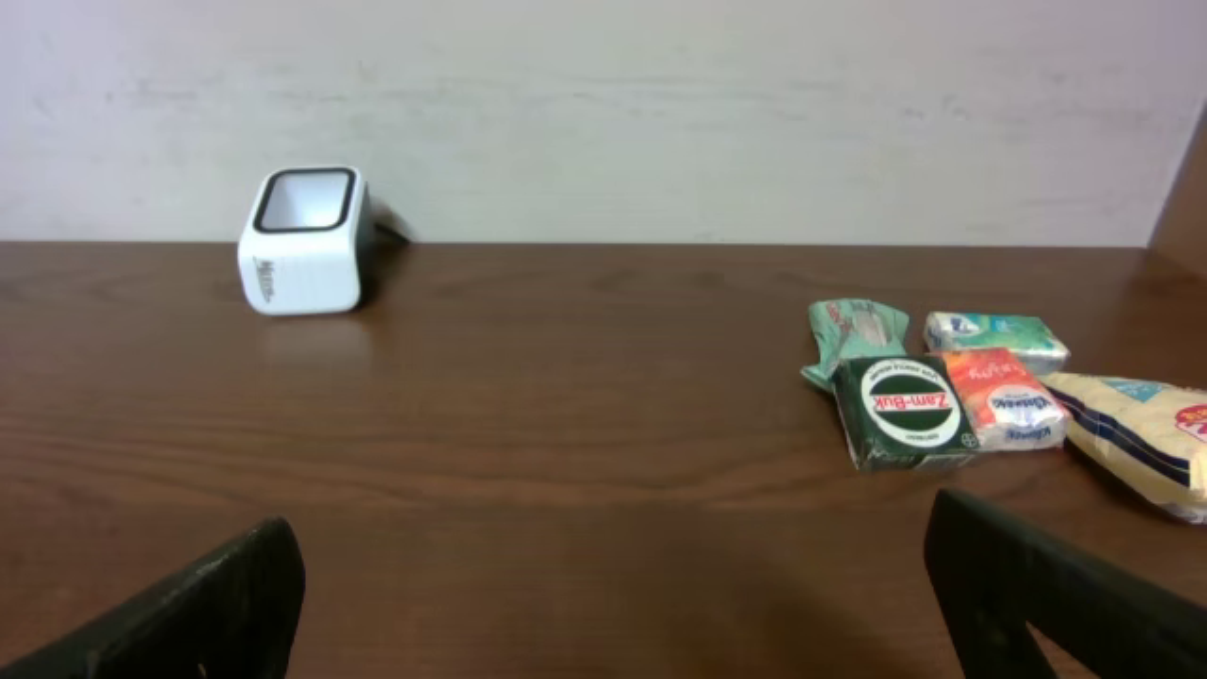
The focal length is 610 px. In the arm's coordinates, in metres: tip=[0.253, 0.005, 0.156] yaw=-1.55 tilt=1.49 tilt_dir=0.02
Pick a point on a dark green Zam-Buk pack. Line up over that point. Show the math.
Dark green Zam-Buk pack: pixel (908, 427)
Going straight down, the gripper lands: below the picture
Offset right in the picture: about 0.169 m
Offset up in the picture: about 0.205 m
Picture right, in the arm's axes = (cos(yaw), sin(yaw)) = (cos(-1.55), sin(-1.55)) = (0.021, -1.000)
Picture up, in the arm's axes = (-sin(yaw), cos(yaw)) = (1.000, 0.021)
Move = offset right * picture right + offset up * picture up = 0.169 * (0.021, -1.000) + 0.205 * (1.000, 0.021) = (0.209, -0.165) m
New position = tip + move = (0.253, 0.005) + (0.209, -0.165) = (0.462, -0.160) m
Distance to move = sqrt(0.209^2 + (-0.165)^2) = 0.266 m
Lined up before the move (within 0.02 m)? 0.266 >= 0.02, so no
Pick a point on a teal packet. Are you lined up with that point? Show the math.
Teal packet: pixel (860, 327)
Going straight down, the gripper lands: below the picture
Offset right in the picture: about 0.177 m
Offset up in the picture: about 0.302 m
Picture right, in the arm's axes = (cos(yaw), sin(yaw)) = (cos(-1.55), sin(-1.55)) = (0.021, -1.000)
Picture up, in the arm's axes = (-sin(yaw), cos(yaw)) = (1.000, 0.021)
Move = offset right * picture right + offset up * picture up = 0.177 * (0.021, -1.000) + 0.302 * (1.000, 0.021) = (0.306, -0.171) m
New position = tip + move = (0.253, 0.005) + (0.306, -0.171) = (0.559, -0.166) m
Distance to move = sqrt(0.306^2 + (-0.171)^2) = 0.351 m
Lined up (within 0.02 m)? 0.351 >= 0.02, so no
